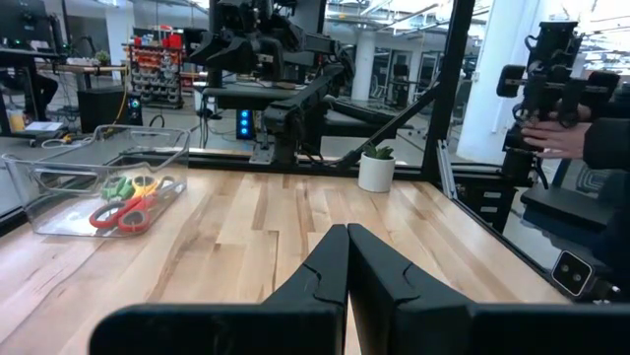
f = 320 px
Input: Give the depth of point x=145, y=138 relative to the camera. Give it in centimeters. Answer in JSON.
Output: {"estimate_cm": 66.0}
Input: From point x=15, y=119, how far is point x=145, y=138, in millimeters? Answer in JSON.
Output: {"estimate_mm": 4011}
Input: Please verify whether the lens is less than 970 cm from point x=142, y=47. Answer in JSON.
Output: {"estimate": true}
